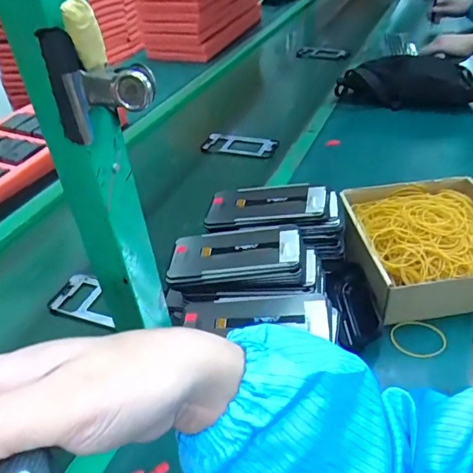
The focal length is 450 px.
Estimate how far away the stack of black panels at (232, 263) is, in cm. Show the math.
Edges: (169, 264), (316, 255)
True size: about 17.3 cm
Size in pixels = sqrt((316 - 169)^2 + (264 - 255)^2) = 147 px
Distance = focal length * true size / size in pixels = 450 * 17.3 / 147 = 53.0 cm
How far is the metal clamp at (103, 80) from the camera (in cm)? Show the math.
Edges: (53, 27), (88, 145)
True size: about 8.0 cm
Size in pixels = sqrt((88 - 53)^2 + (145 - 27)^2) = 123 px
Distance = focal length * true size / size in pixels = 450 * 8.0 / 123 = 29.3 cm
